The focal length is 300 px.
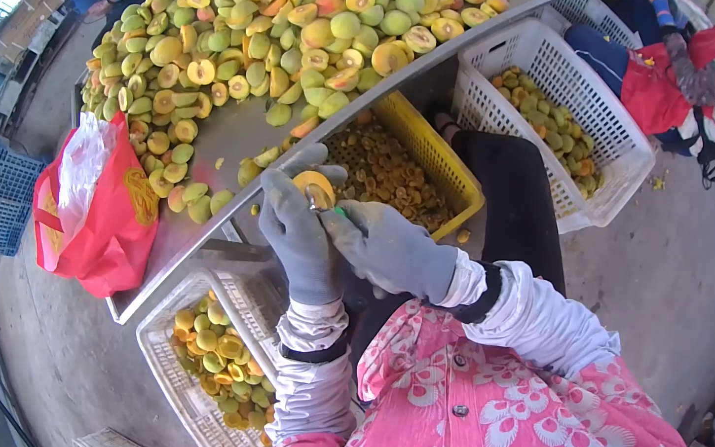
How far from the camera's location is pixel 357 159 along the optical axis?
931mm

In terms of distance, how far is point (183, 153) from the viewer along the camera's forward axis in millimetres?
563

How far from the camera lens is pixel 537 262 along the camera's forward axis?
1.368 feet

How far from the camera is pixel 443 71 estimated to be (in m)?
0.931

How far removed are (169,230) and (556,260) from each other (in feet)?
2.477

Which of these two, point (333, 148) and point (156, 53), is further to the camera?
point (333, 148)

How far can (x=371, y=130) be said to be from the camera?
0.940m

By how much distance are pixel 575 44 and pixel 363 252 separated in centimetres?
89.2

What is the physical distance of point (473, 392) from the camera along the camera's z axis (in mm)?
244

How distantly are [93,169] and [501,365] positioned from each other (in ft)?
2.043

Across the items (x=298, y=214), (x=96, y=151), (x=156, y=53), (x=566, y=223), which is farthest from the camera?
(x=566, y=223)

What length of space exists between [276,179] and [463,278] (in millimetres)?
180

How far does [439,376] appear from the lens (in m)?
0.294

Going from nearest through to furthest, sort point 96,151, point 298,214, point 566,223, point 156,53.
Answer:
point 298,214 → point 96,151 → point 156,53 → point 566,223

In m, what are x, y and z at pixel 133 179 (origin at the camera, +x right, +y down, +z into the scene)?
(-0.435, -0.096, 0.473)

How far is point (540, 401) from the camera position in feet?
0.655

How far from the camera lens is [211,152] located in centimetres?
58.6

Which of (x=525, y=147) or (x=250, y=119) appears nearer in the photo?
(x=525, y=147)

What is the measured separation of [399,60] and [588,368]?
0.538m

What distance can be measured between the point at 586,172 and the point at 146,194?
3.825ft

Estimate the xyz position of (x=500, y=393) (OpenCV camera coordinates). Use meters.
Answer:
(0.138, 0.158, 0.232)

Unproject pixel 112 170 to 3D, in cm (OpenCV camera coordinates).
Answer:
(-40.4, -9.7, 37.8)
